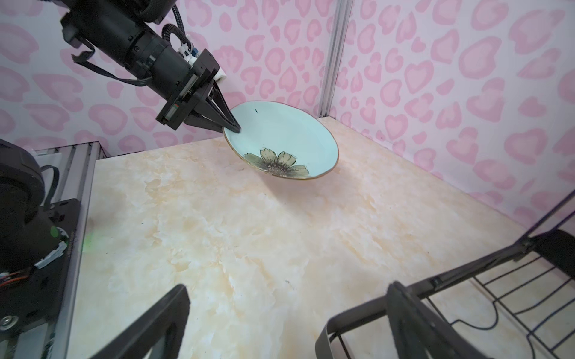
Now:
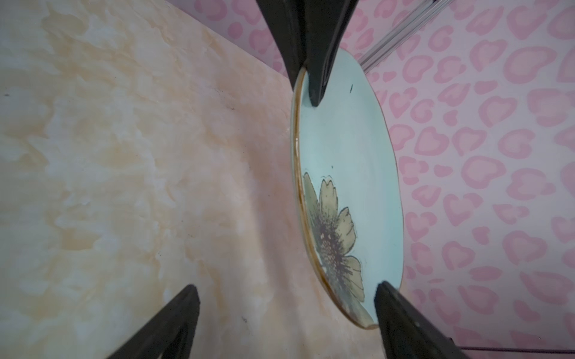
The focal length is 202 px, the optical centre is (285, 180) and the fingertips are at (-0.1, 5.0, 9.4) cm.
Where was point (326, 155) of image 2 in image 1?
[259, 141]
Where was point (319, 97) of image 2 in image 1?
[239, 128]
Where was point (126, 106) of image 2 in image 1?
[185, 202]
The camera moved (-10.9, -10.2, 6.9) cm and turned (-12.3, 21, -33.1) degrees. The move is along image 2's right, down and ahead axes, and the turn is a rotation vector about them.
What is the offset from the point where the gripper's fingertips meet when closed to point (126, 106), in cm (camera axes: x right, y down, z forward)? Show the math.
Same point in image 1: (185, 202)
Lens distortion: small, but non-square pixels can throw off triangulation
Estimated depth ≈ 20.2 cm
Right of the camera ≈ -16.0 cm
Down from the camera ≈ -6.9 cm
Offset = (right, down, depth) − fingertips = (-16.0, -6.9, 20.2) − (-0.1, 5.0, 9.4) = (-15.9, -11.9, 10.8) cm
Between the fingers? no
